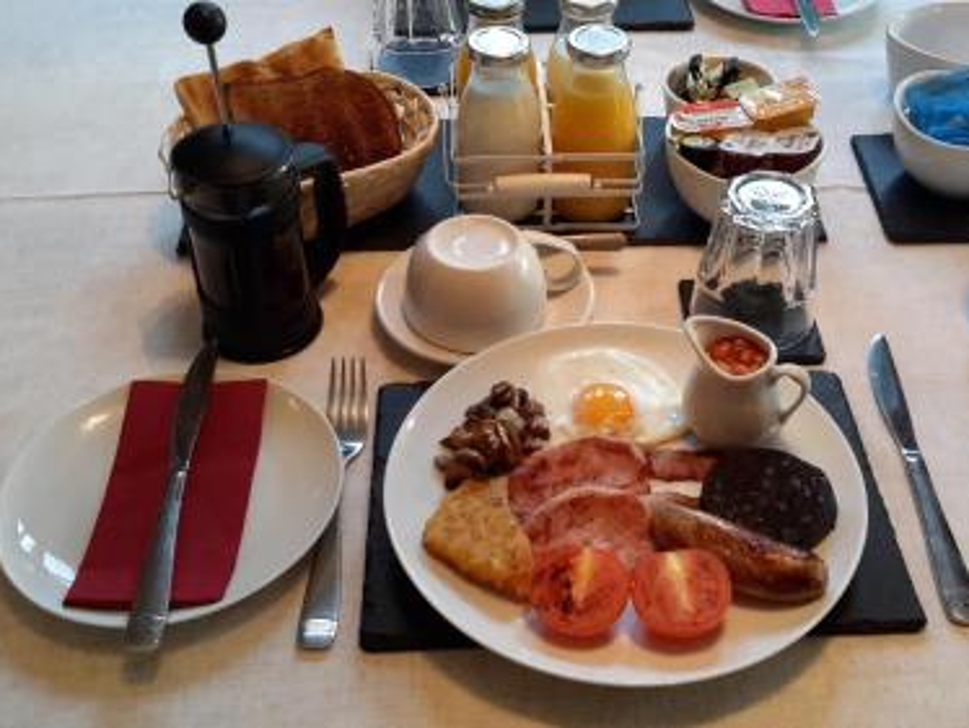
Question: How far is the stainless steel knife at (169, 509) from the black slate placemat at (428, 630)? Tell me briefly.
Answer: roughly 16.8 centimetres

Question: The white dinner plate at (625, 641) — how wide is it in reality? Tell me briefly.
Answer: Around 26.3 centimetres across.

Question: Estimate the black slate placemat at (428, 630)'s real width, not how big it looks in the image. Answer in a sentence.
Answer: It's about 30.0 centimetres across.

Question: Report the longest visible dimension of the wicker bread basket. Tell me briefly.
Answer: Probably 19.4 centimetres.

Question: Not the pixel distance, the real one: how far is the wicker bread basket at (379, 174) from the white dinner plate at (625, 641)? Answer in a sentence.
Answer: That's roughly 41.5 centimetres.

